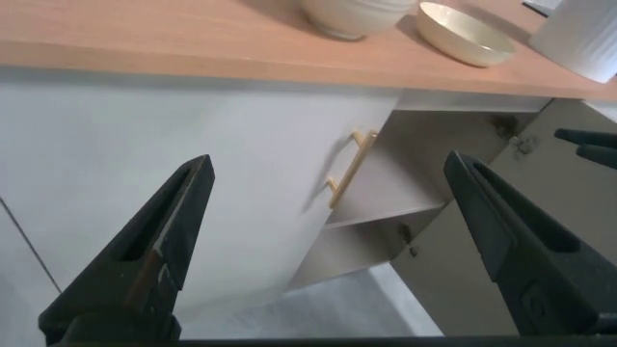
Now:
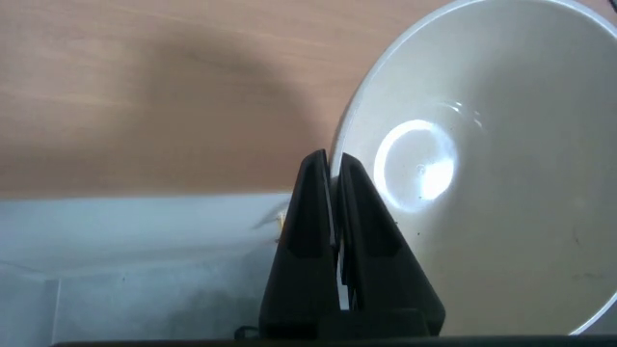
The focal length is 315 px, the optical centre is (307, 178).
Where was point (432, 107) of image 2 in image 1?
out of view
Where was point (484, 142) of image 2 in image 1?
out of view
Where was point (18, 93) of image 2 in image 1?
out of view
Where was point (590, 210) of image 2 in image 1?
out of view
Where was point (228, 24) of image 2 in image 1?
out of view
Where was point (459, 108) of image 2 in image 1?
out of view
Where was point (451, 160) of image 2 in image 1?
out of view
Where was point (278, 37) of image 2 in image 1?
out of view
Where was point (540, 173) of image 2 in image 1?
out of view
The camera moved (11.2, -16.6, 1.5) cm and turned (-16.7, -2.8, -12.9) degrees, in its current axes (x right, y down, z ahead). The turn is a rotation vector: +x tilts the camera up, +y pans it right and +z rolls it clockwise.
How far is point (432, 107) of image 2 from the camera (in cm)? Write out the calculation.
Match in image 1: out of view, so can't triangulate
Estimated depth ≈ 16.7 cm
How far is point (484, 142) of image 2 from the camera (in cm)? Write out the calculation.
Match in image 1: out of view, so can't triangulate
Estimated depth ≈ 17.3 cm
